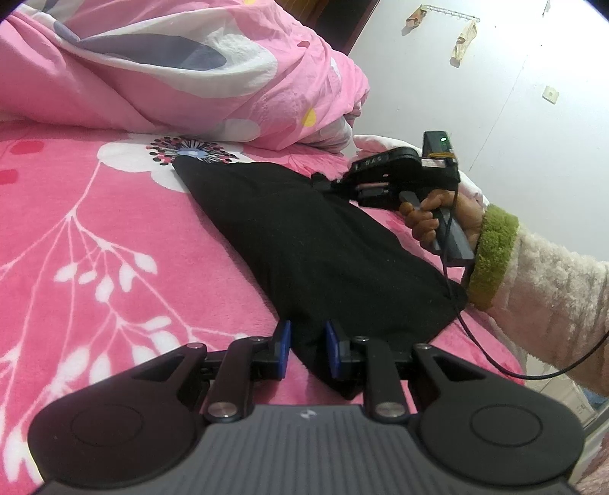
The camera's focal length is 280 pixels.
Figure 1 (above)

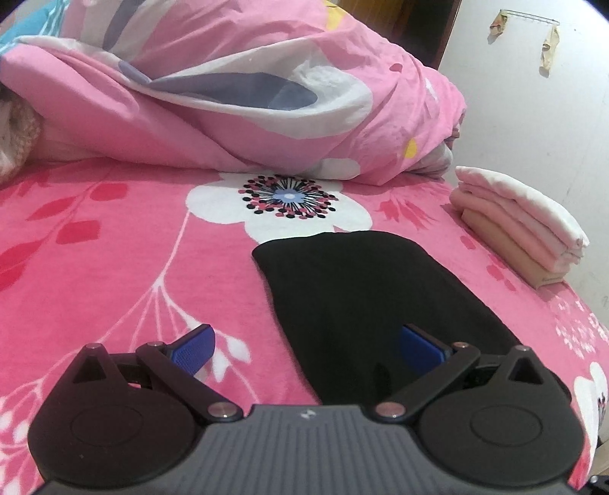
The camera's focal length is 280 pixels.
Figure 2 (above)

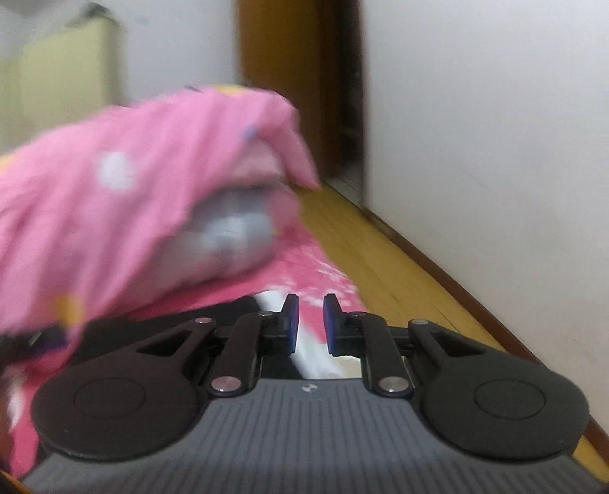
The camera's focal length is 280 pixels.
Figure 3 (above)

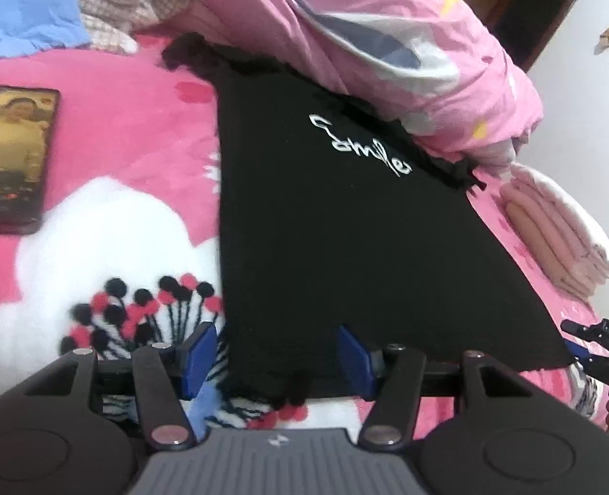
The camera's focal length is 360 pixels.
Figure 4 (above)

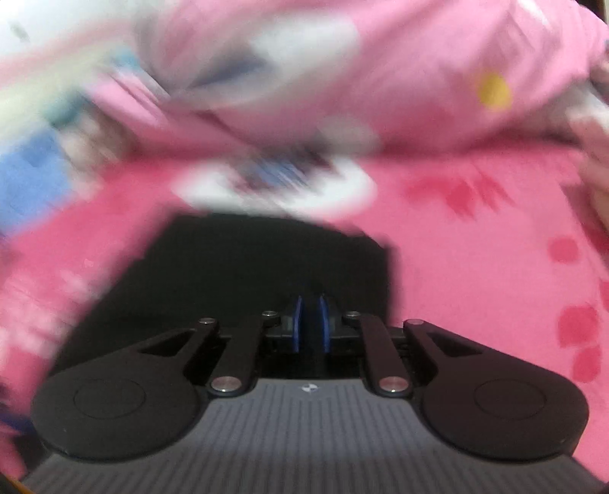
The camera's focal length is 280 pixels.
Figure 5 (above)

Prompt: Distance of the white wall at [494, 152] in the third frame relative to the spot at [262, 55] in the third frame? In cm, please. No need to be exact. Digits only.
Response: 173

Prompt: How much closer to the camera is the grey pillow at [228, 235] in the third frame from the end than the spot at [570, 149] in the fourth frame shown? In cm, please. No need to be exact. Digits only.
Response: 102

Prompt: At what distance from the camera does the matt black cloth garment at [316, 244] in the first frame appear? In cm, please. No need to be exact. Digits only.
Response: 22

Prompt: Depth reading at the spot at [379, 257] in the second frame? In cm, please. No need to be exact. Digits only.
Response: 26

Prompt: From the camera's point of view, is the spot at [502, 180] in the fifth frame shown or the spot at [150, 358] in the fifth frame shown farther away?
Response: spot at [502, 180] in the fifth frame shown

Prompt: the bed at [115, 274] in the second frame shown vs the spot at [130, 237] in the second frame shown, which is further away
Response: spot at [130, 237] in the second frame shown

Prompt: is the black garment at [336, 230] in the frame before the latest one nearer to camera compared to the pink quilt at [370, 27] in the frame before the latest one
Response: yes

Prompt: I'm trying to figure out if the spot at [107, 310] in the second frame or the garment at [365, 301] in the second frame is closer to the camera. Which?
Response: spot at [107, 310] in the second frame

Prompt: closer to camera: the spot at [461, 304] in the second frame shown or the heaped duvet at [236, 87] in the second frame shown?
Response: spot at [461, 304] in the second frame shown

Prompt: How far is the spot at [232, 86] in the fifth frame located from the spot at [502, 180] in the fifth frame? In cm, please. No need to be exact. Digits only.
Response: 36

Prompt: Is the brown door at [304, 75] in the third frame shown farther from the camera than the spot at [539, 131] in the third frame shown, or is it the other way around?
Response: brown door at [304, 75] in the third frame shown

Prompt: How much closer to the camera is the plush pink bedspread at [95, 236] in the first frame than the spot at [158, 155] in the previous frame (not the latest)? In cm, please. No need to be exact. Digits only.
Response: 10

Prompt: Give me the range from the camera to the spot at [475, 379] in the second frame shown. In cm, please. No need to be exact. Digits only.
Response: 8

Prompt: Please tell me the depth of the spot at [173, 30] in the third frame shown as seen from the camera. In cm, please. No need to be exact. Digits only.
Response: 169

